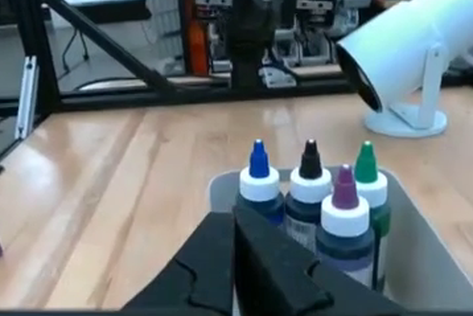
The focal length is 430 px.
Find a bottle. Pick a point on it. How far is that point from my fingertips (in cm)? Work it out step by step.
Where the fingertips would meet: pixel (230, 222), depth ~ 10.9 cm
Bottle: pixel (344, 233), depth ~ 24.8 cm
Forward = object depth - fingertip depth = 24.8 - 10.9 = 13.9 cm
Right of the fingertips ~ 7.9 cm
Down from the fingertips ~ 3.0 cm
Total distance = sqrt(forward**2 + right**2 + down**2) = sqrt(13.9**2 + 7.9**2 + 3.0**2) = 16.3 cm
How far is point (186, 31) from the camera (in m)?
2.595
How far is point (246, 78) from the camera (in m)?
0.733
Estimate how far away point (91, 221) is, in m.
0.450
